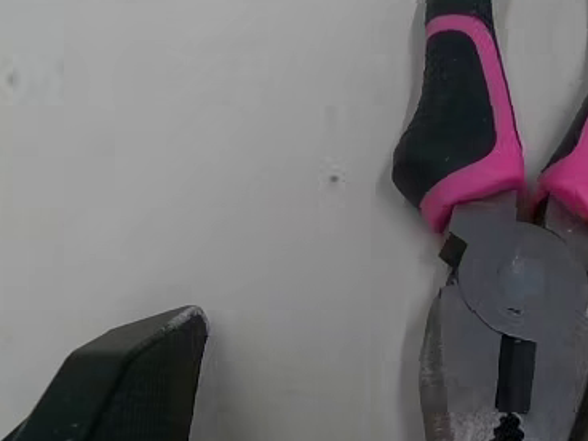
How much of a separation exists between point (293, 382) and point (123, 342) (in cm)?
3.3

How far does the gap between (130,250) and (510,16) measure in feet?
0.33

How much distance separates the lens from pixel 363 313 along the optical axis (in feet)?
0.36

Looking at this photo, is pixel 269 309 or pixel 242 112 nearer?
pixel 269 309

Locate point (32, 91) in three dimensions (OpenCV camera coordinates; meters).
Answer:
(-0.052, -0.025, 0.137)

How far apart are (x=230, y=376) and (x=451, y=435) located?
0.124 feet

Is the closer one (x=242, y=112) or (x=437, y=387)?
(x=437, y=387)

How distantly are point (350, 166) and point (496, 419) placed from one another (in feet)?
0.19

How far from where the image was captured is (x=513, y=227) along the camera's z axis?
103mm

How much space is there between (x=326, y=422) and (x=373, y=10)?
95 mm

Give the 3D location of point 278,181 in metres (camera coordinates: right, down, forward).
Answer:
(-0.003, -0.007, 0.124)

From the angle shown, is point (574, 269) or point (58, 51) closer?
point (574, 269)

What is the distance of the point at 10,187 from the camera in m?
0.12

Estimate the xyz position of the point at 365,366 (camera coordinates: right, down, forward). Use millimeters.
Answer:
(12, 25, 104)

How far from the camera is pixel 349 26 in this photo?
14.6cm

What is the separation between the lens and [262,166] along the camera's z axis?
126 millimetres

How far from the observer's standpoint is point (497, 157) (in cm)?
10.5

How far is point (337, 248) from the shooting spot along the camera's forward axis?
11.7cm

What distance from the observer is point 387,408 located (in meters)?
0.10

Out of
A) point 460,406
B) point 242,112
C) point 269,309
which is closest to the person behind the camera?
point 460,406

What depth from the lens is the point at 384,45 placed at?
0.14 meters

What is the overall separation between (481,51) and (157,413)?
0.08 m

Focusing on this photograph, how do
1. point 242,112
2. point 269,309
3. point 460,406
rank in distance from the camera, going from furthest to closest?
point 242,112, point 269,309, point 460,406
